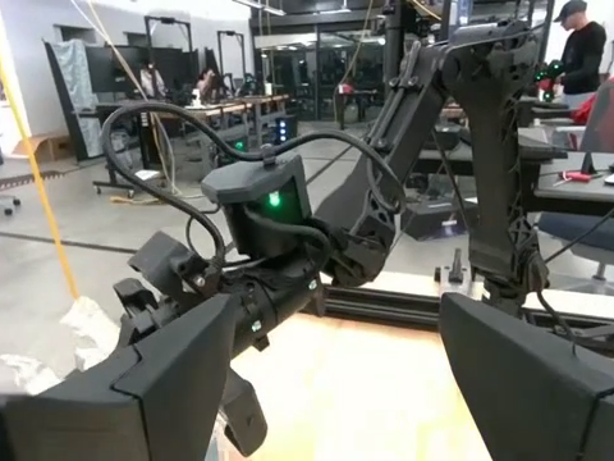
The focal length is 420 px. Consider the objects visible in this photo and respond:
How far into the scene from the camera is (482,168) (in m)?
0.495

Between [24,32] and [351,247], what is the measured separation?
6.134 meters

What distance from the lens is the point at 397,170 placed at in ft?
1.221

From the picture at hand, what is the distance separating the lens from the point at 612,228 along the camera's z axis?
1.747 m

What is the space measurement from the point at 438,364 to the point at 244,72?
5436 millimetres

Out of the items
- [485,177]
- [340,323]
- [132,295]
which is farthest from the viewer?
[340,323]

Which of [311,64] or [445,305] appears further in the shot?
[311,64]

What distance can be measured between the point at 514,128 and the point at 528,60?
75 mm

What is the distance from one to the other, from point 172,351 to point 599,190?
1238 millimetres

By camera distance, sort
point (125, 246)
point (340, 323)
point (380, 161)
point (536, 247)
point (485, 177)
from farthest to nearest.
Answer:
point (125, 246) → point (340, 323) → point (536, 247) → point (485, 177) → point (380, 161)

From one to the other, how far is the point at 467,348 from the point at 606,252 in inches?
87.26

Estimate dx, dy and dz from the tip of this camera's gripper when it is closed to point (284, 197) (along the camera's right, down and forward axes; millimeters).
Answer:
(-24, -44, 196)

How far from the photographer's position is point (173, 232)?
3350 millimetres

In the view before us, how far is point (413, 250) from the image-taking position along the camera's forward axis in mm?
2899

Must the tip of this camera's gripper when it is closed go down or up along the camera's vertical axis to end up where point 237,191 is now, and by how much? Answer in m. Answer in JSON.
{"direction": "up", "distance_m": 0.047}

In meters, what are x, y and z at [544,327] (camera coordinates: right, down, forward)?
(0.338, 0.138, 0.593)

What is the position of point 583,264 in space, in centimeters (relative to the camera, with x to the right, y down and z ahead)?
(148.7, 18.3, 224.4)

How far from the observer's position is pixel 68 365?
181.2 centimetres

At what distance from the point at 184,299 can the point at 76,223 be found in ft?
12.717

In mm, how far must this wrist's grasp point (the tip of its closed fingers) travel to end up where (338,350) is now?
482

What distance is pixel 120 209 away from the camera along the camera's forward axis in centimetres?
398.1

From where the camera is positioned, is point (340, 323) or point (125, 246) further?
point (125, 246)

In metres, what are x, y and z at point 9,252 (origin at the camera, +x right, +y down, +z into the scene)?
(-2.231, 0.168, 3.019)

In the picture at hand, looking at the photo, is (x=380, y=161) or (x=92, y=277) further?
(x=92, y=277)

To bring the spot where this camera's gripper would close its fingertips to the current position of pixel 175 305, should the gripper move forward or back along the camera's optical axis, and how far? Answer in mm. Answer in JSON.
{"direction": "forward", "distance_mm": 174}

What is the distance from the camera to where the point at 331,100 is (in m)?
5.338

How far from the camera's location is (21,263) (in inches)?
112.08
